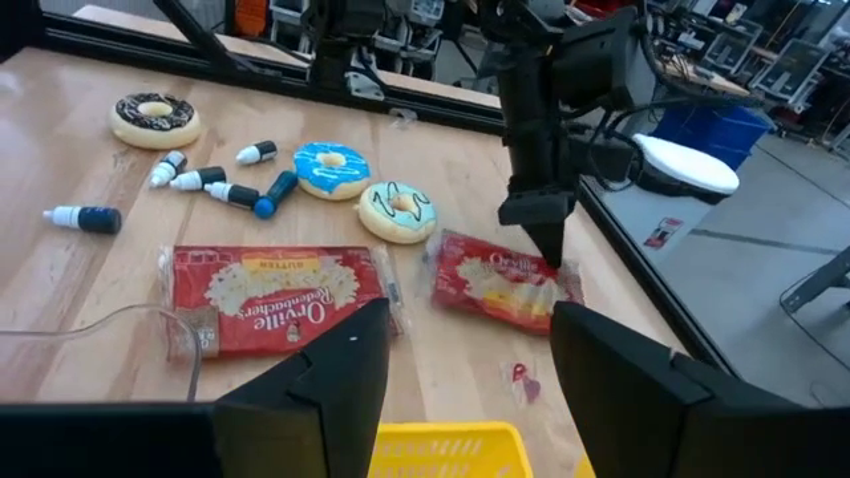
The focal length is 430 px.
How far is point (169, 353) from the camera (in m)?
0.29
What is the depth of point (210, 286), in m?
0.32
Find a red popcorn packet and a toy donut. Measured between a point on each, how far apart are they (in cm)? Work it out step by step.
Red popcorn packet: at (494, 280), depth ≈ 41.0 cm
Toy donut: at (396, 211), depth ≈ 43.4 cm
Difference in the image plane ≈ 11.7 cm
Depth difference = 43.4 - 41.0 = 2.4 cm
Total distance = sqrt(difference in the image plane^2 + depth difference^2) = sqrt(11.7^2 + 2.4^2) = 11.9 cm
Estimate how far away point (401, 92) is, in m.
0.70
